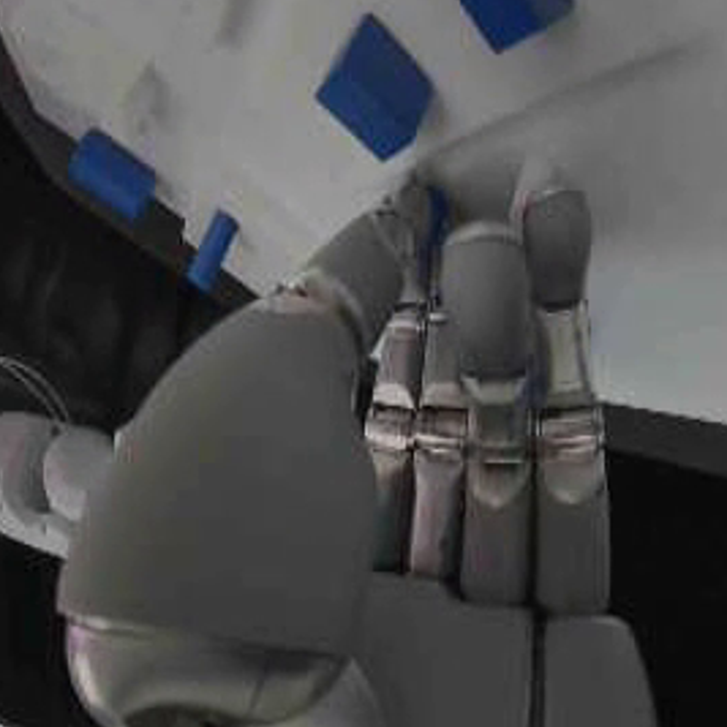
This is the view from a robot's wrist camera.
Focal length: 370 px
[request] Camera distance of the spot at pixel column 289, row 145?
[reply] approx. 0.134 m
[request] Straight-line distance, the spot at pixel column 289, row 145 to the spot at pixel column 605, row 181?
[reply] approx. 0.111 m
[request] Of the spot at pixel column 605, row 181 and the spot at pixel column 129, row 145, which has the smaller depth?
[reply] the spot at pixel column 605, row 181
